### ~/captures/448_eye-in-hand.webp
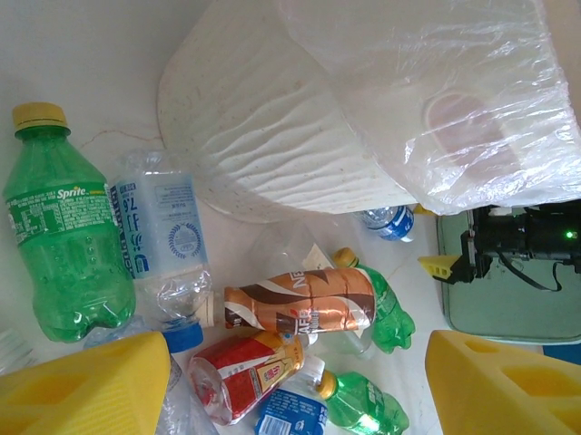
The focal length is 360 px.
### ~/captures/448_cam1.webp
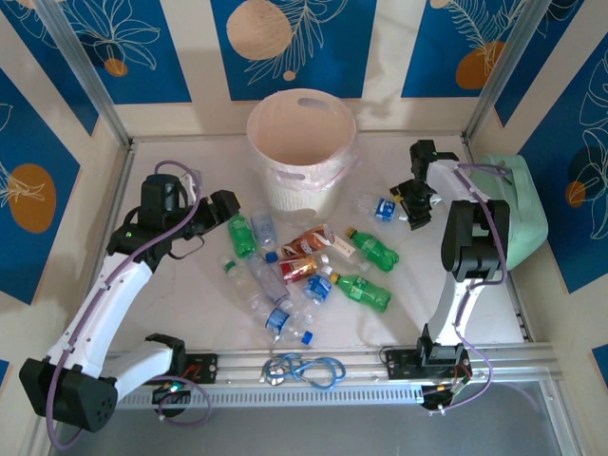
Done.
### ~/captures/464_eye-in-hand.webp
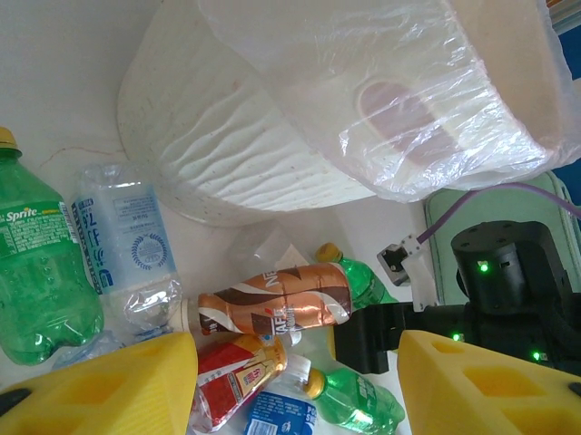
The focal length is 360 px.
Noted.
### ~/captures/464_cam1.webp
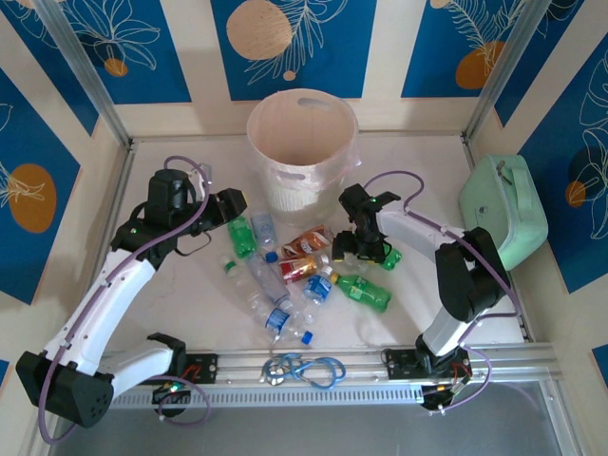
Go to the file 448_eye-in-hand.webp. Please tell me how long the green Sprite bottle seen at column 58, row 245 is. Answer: Approximately 15.6 cm.
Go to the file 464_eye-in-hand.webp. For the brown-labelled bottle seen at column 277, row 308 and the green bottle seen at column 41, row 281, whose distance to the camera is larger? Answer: The brown-labelled bottle sits farther back.
